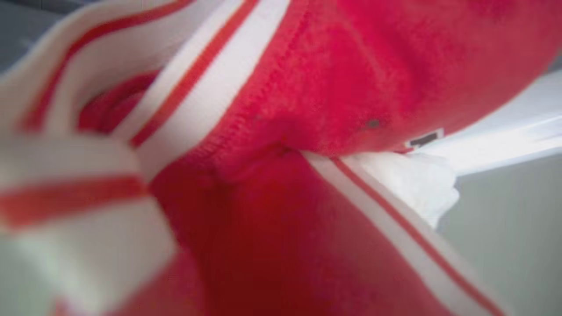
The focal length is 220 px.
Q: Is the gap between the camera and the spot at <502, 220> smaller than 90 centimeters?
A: Yes
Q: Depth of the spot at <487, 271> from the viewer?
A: 34.8 centimeters
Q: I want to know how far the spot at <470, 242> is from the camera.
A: 36.5 centimeters
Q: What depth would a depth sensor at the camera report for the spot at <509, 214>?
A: 37.9 centimeters
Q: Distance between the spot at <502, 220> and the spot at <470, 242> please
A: 8.3 centimeters
